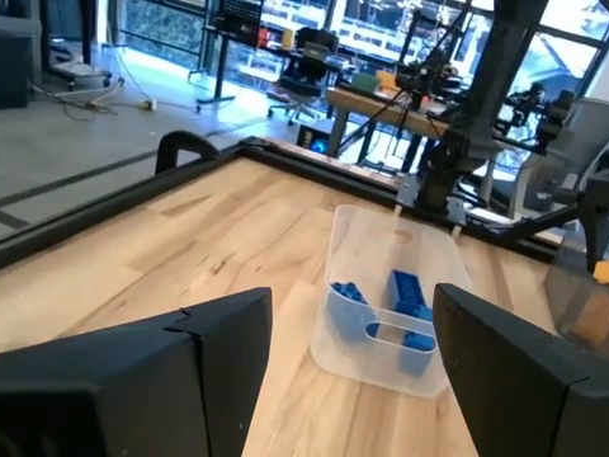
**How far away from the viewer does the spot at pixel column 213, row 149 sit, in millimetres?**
689 millimetres.

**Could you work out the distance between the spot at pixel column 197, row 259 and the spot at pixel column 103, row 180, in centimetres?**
219.8 centimetres.

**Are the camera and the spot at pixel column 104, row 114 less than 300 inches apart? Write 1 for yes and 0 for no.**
1

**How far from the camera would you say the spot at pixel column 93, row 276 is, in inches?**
15.4 inches.

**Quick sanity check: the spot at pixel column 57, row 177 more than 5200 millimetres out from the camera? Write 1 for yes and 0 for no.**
0

